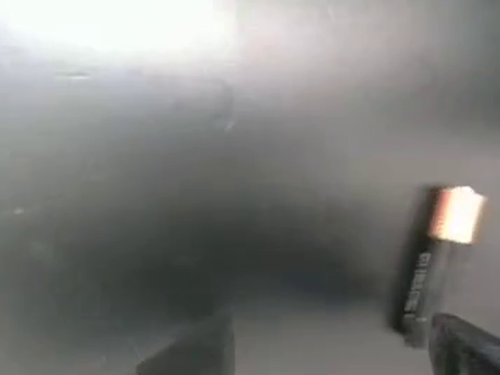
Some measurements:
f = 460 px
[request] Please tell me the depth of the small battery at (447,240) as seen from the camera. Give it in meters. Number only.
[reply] 0.125
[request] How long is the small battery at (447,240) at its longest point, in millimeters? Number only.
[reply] 48
